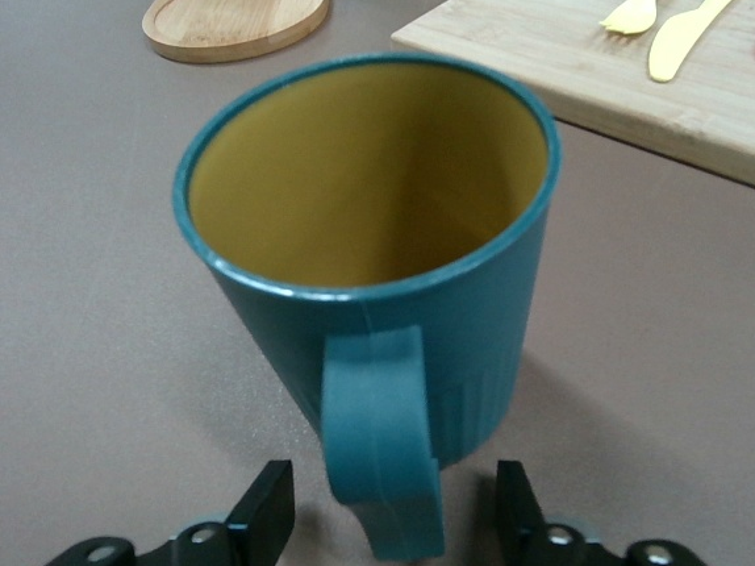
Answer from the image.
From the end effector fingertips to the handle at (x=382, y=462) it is 9 cm.
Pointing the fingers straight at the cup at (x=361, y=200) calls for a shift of 1 cm to the left and 10 cm up.
